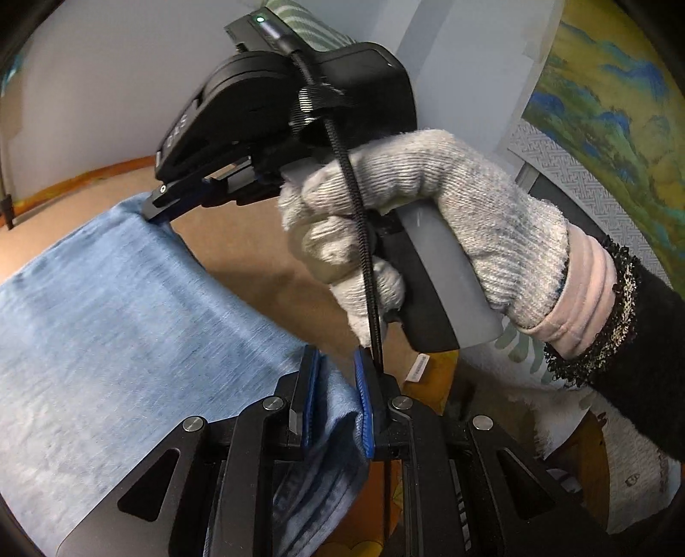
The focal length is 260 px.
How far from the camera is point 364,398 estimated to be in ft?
0.281

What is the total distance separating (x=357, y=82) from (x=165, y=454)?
0.441ft

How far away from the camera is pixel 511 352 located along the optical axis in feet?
1.061

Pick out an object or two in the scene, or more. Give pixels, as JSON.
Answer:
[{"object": "light blue jeans", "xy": [129, 326]}]

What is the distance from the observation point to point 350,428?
89 millimetres

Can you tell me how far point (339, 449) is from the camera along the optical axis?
8.9 centimetres

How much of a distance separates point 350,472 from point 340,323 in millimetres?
168

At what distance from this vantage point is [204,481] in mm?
51

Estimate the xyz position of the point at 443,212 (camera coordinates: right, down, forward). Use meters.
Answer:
(0.038, -0.027, 0.086)

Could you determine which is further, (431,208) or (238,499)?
(431,208)

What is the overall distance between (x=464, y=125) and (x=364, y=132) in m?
1.242

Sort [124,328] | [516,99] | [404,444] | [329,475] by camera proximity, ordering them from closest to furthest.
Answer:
[404,444]
[329,475]
[124,328]
[516,99]

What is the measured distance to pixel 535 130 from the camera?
2.378 feet

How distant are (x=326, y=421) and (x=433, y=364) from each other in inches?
7.08

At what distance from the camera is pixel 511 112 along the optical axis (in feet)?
2.479

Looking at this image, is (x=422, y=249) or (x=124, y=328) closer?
(x=422, y=249)

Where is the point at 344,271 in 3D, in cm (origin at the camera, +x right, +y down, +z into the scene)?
(0.3, -0.6, 9.6)

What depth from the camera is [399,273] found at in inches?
3.65
